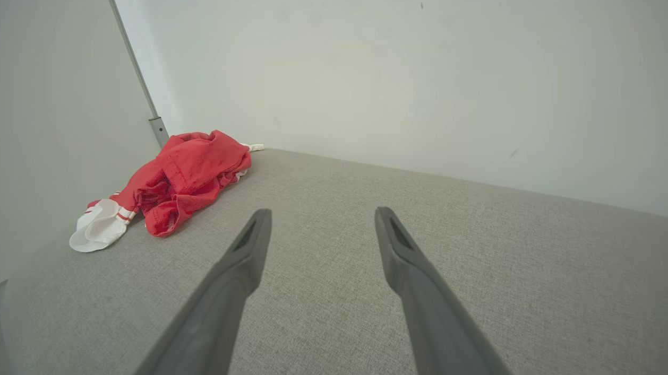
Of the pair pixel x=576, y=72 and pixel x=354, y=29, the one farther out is pixel x=354, y=29.
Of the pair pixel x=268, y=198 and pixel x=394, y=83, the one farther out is pixel x=394, y=83.
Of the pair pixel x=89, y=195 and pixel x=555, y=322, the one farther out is pixel x=89, y=195.
